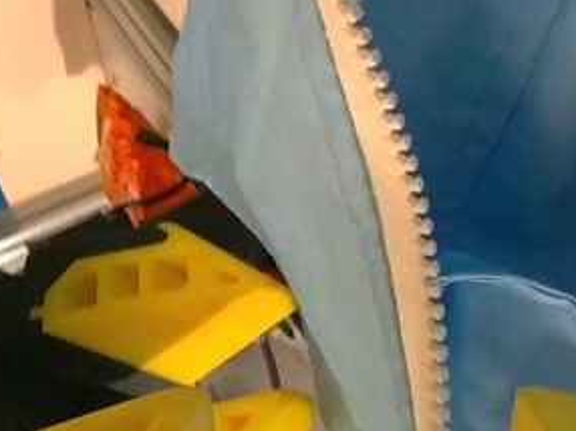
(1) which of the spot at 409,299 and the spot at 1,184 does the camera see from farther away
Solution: I'd go with the spot at 1,184.
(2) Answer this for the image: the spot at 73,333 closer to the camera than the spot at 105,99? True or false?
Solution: True
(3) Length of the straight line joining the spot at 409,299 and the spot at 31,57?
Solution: My estimate is 0.650 metres.
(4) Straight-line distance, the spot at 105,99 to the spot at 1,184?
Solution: Roughly 0.233 metres in a straight line.
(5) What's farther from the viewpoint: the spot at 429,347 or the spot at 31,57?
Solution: That would be the spot at 31,57.
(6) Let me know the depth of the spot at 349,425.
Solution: The camera is 0.171 metres from the spot at 349,425.
